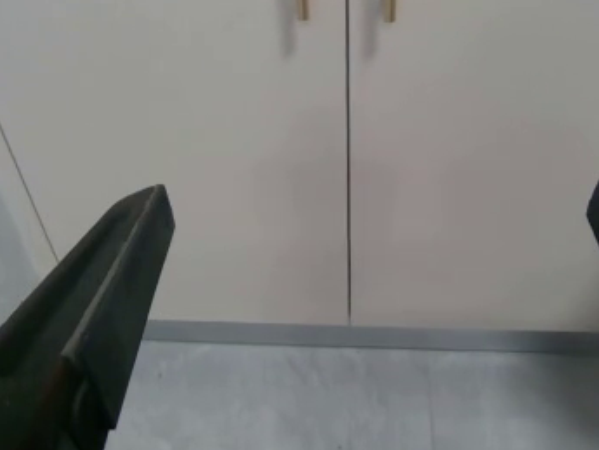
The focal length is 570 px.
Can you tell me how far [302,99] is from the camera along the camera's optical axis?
2.036 feet

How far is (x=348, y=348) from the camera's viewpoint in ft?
3.06

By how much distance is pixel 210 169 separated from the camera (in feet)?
2.26

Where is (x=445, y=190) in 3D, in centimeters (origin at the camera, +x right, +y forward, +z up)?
(18.2, 68.0, 4.3)

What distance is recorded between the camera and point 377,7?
21.61 inches

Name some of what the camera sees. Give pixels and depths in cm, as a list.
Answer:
- grey floor (363, 428): 83.5 cm

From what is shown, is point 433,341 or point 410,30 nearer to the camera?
point 410,30

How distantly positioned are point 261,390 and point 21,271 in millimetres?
389

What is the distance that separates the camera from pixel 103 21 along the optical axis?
1.920 ft

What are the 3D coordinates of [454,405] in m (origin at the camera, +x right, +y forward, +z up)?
(0.241, 0.848, -0.280)

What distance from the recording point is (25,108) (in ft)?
2.15

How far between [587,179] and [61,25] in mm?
611

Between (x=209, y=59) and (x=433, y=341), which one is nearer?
(x=209, y=59)

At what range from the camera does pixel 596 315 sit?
2.617 feet

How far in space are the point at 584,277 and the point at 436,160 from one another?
295 mm

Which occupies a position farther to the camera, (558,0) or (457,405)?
(457,405)

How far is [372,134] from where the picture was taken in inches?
25.23

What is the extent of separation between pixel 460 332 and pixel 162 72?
1.980ft
